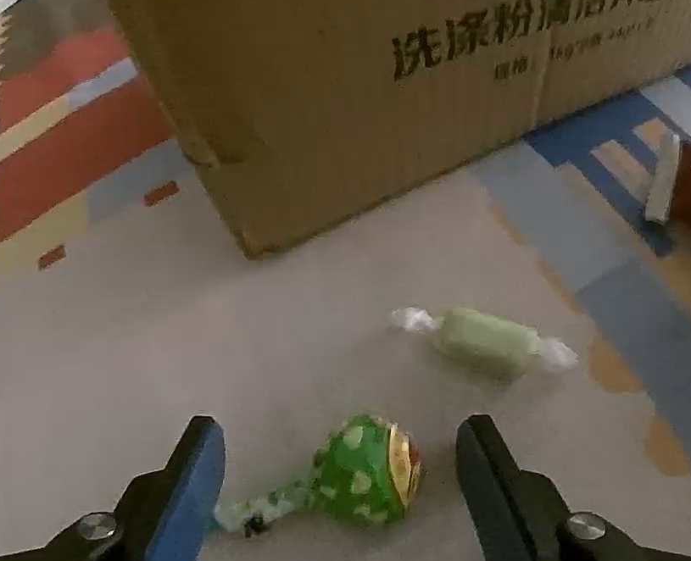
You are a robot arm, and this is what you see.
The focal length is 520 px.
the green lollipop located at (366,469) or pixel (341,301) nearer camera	the green lollipop located at (366,469)
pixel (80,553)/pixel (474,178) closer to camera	pixel (80,553)
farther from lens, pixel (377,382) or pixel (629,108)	pixel (629,108)
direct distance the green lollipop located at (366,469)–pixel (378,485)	4 millimetres
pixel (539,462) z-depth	117 millimetres
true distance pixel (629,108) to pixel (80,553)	212 millimetres
